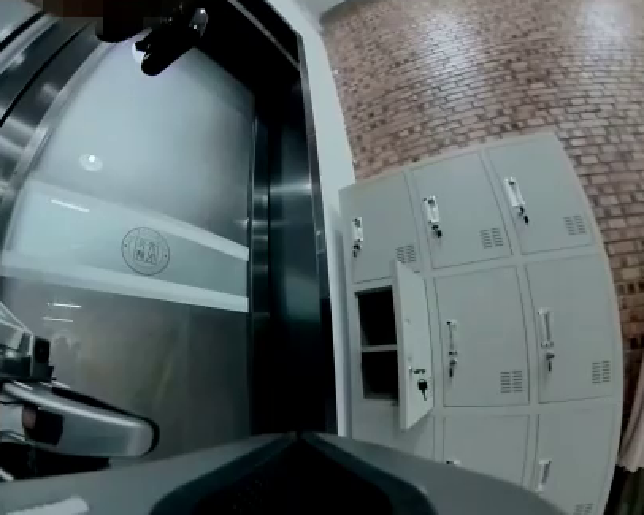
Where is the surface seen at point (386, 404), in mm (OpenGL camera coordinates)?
(231, -492, -707)

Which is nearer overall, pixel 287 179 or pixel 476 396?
pixel 476 396

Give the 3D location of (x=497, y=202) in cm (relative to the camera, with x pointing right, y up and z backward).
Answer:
(59.8, 21.2, -74.9)

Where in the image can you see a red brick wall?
(586, 65)

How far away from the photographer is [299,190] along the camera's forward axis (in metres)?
0.95

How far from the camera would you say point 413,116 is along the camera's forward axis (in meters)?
1.57

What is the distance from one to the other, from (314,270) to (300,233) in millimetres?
159

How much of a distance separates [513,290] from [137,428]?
894 millimetres

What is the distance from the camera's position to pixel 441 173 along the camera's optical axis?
2.898ft

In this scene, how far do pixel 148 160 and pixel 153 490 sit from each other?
0.81 metres

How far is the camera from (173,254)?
0.60 meters

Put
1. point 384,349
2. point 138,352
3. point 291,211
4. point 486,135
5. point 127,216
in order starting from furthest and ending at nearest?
point 486,135 → point 291,211 → point 384,349 → point 127,216 → point 138,352

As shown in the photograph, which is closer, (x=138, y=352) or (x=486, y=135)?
(x=138, y=352)

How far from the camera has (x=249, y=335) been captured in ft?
2.44

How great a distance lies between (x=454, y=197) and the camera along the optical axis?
0.83m

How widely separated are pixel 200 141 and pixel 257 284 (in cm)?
56.5

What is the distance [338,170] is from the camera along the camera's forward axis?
1306 millimetres

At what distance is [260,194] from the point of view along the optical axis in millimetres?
999
